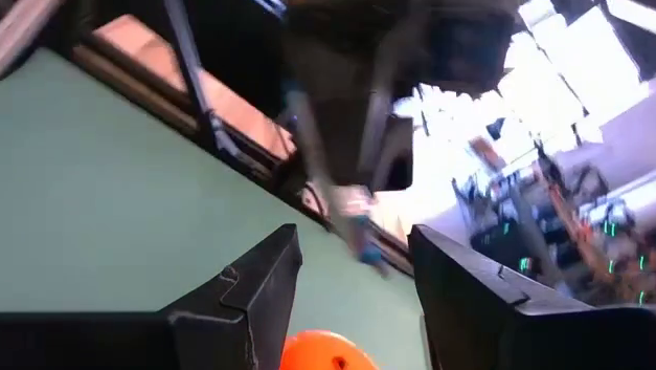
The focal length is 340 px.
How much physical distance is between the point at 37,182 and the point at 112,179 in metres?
0.068

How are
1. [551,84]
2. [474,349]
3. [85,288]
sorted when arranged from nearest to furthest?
[474,349], [85,288], [551,84]

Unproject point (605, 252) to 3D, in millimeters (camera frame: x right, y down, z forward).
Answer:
(2716, 656, 3288)

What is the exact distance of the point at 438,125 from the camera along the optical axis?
14.734 feet

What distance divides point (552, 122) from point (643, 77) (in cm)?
90.0

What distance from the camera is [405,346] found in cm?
57.1

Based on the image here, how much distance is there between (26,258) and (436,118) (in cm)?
464.4

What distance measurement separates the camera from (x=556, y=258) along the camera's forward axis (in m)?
3.083

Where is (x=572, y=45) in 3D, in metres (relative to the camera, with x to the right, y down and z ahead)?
(2.839, -1.614, 3.886)

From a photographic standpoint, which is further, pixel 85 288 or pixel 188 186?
pixel 188 186

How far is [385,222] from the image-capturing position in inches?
29.10

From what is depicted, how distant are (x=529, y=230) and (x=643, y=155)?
4.744 ft

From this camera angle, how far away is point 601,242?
3304 millimetres

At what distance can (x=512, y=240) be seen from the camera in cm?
326.6

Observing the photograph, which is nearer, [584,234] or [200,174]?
[200,174]

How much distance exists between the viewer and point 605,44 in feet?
12.228

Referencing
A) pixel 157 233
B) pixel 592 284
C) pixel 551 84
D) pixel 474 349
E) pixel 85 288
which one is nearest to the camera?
pixel 474 349

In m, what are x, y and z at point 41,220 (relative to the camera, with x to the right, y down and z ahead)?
(-0.271, 0.034, 0.320)

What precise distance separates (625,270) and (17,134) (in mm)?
4289

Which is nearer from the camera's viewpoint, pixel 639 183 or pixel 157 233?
pixel 157 233

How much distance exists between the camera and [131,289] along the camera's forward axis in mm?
339

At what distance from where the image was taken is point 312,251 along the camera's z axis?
1.795 ft

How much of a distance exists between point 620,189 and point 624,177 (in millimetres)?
126
